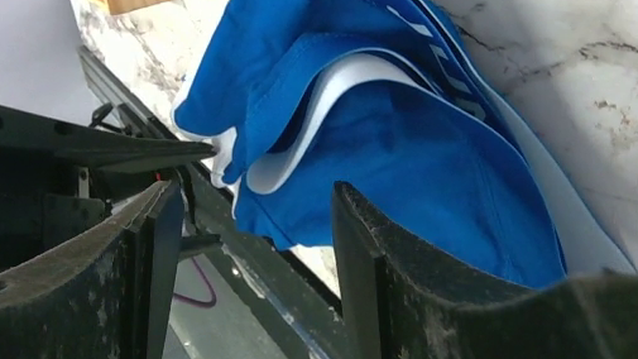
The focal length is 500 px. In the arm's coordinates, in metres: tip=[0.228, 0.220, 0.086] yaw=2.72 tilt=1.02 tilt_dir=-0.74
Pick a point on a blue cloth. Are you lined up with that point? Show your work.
Blue cloth: at (444, 170)
Spot straight below the gripper: (415, 120)
Gap right in the image ≈ 0.015 m
Gap up in the image ≈ -0.012 m
Image right, in the arm's axes = (cos(yaw), sin(yaw)) = (cos(2.72), sin(2.72)) = (-0.912, 0.409)
Image up, in the arm's axes = (-sin(yaw), cos(yaw)) = (-0.409, -0.912)
Move = gap right × image right + gap up × image up = 0.015 × (-0.912, 0.409) + (-0.012) × (-0.409, -0.912) = (-0.009, 0.017) m
New position = tip + move = (0.228, 0.220) + (-0.009, 0.017) = (0.219, 0.237) m
Length of the move = √((-0.009)² + 0.017²) = 0.019 m
Lined up (within 0.02 m)? 0.019 < 0.02, so yes
